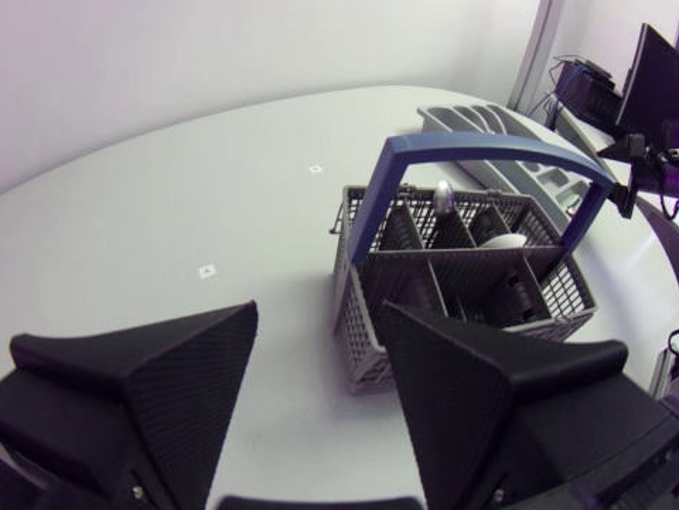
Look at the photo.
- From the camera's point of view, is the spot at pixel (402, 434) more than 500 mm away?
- No
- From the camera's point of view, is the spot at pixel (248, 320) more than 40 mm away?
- Yes
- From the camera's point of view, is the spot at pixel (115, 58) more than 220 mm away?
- Yes
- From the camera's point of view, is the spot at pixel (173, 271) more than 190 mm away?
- Yes
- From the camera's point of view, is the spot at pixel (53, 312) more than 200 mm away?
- Yes
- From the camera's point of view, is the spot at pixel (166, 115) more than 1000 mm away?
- No
